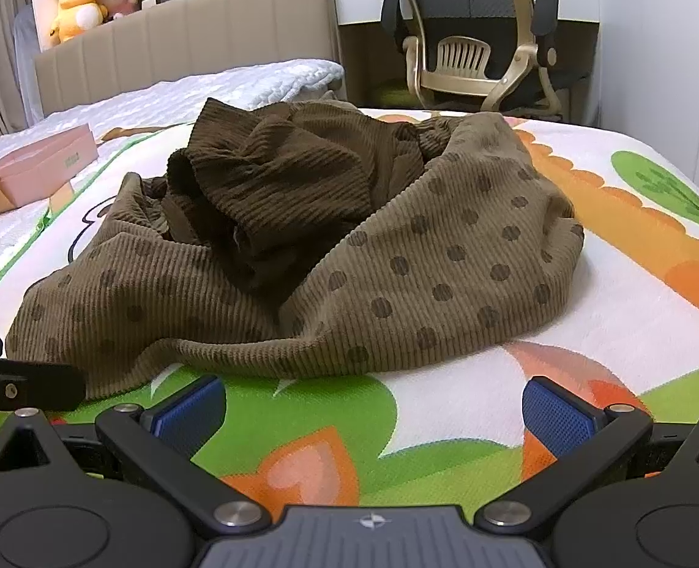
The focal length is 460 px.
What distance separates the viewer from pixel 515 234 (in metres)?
0.231

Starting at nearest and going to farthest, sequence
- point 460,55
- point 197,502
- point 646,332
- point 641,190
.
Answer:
point 197,502, point 646,332, point 641,190, point 460,55

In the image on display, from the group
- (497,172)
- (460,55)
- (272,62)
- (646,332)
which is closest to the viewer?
(646,332)

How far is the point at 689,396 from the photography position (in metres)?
0.160

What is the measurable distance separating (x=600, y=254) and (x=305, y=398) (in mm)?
198

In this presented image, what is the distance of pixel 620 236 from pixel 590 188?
0.074 metres

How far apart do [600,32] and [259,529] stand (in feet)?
5.676

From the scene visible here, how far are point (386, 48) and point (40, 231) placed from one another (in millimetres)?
1527

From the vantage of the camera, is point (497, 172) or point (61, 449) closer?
point (61, 449)

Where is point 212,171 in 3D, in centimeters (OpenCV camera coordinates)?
(-6.4, -5.2, 20.4)

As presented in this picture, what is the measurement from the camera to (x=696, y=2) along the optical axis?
606 mm

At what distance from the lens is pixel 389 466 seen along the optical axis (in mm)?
170

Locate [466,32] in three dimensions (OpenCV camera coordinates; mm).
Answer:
(360, -793, 1261)

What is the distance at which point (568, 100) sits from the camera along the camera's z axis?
1656 mm

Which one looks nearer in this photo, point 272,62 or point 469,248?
point 469,248

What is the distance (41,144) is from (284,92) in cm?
56.1

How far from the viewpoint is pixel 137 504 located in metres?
0.056

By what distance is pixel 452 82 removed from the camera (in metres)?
1.226

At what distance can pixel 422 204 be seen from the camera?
0.234m

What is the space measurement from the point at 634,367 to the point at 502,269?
8.3 cm

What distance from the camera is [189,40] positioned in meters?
1.459

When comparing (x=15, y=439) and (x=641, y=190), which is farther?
(x=641, y=190)

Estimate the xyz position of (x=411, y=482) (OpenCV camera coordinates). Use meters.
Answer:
(0.023, 0.075, 0.162)
